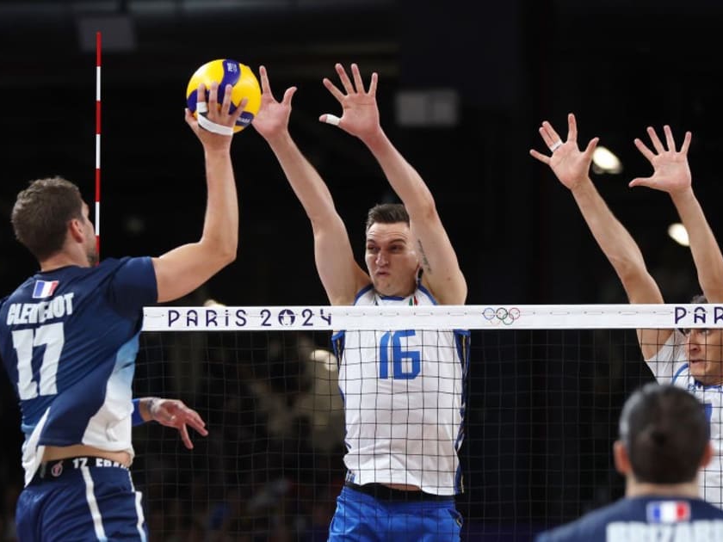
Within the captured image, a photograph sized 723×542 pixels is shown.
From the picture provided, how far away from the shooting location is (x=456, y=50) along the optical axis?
28482mm

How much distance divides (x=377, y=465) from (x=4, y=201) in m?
19.2

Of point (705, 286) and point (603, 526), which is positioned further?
point (705, 286)

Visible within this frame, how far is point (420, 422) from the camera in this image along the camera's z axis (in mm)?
14132

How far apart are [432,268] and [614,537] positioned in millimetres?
7096

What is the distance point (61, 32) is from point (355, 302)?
16089 mm

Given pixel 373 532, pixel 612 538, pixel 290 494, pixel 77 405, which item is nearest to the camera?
pixel 612 538

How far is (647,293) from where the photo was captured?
48.2 ft

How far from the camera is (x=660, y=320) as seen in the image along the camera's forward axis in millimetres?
13824

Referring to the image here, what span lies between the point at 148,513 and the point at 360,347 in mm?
13016

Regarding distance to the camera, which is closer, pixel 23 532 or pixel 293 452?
pixel 23 532

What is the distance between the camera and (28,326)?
1084 centimetres

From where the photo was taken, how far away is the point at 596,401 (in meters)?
27.6

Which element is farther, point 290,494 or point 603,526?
point 290,494

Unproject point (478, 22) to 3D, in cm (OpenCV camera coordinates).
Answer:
(131, -277, 2856)

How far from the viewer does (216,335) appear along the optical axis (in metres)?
30.6

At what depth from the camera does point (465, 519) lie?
2504cm

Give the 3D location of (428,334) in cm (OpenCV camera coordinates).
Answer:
(38, 36, 1441)

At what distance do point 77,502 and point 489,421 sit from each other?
17.6 m

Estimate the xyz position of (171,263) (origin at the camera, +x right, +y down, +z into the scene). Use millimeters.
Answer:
(-800, -31, 10783)

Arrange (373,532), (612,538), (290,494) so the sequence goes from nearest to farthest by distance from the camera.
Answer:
(612,538) → (373,532) → (290,494)

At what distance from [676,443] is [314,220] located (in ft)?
24.4

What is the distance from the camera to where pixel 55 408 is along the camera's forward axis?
35.0 feet
